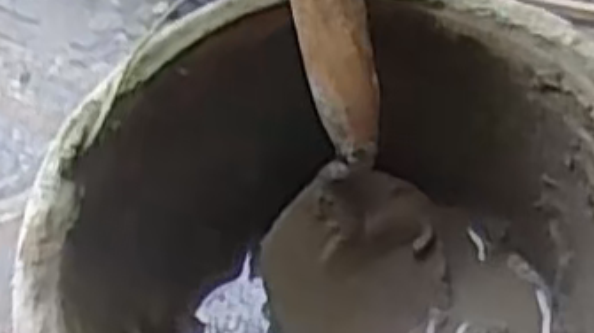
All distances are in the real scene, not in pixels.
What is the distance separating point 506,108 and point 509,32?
4.7 cm

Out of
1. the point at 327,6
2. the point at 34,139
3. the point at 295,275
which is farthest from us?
the point at 34,139

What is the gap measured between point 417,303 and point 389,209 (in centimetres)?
5.1

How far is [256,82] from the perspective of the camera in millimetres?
543

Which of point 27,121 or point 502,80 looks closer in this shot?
point 502,80

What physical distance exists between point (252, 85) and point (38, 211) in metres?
0.127

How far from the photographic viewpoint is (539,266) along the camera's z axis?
1.931 feet

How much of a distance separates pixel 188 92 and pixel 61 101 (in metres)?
0.215

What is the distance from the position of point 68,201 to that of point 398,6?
0.173 m

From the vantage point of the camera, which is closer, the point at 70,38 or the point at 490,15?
the point at 490,15

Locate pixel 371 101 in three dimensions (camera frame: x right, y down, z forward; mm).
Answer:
(33, -29, 515)

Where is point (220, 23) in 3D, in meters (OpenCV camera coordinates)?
(-0.034, -0.064, 0.520)

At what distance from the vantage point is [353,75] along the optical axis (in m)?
0.507

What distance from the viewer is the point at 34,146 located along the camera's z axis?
706 mm

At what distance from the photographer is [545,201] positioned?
1.860ft

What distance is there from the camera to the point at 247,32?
0.516 meters

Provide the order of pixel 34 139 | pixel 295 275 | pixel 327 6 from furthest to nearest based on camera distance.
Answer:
pixel 34 139, pixel 295 275, pixel 327 6

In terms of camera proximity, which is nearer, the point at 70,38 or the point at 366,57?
the point at 366,57

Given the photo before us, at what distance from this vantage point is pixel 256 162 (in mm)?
594

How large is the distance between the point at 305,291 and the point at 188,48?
0.144 metres

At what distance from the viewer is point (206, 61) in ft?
1.684

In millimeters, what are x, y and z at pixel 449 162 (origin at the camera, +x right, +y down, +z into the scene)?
(78, -2, 597)

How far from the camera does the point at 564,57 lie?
0.510 metres
